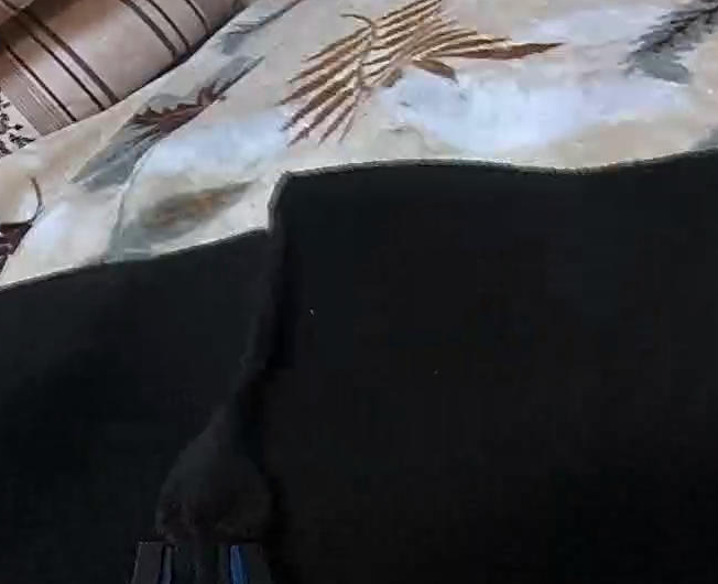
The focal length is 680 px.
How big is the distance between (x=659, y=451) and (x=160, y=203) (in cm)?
24.9

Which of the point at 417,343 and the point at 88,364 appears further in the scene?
the point at 88,364

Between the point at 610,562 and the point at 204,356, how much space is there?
11.4 cm

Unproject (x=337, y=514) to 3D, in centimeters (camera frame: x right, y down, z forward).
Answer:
(-0.3, 4.2, 12.3)

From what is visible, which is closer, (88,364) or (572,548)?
(572,548)

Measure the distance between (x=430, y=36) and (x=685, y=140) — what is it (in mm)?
155

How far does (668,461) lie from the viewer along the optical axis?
109 millimetres

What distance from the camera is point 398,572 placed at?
113 mm

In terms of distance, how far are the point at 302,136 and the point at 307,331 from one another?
0.580ft

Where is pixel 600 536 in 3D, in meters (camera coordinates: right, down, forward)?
(0.043, 0.039, 0.106)

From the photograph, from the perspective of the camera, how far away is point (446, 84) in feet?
0.87

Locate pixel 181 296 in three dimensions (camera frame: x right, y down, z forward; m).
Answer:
(-0.055, 0.001, 0.205)

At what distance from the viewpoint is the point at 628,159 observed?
197mm

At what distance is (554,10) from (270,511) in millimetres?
270

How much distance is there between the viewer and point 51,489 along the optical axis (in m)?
0.17

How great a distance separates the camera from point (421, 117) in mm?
252

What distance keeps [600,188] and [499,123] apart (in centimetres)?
8.9

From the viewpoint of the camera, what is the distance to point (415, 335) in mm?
147

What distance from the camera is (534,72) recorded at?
260 mm

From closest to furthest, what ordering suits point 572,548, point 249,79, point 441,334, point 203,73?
point 572,548 < point 441,334 < point 249,79 < point 203,73

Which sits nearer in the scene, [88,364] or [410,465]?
[410,465]

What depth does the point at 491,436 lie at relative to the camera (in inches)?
4.89

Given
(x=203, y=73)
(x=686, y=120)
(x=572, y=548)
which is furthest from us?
(x=203, y=73)
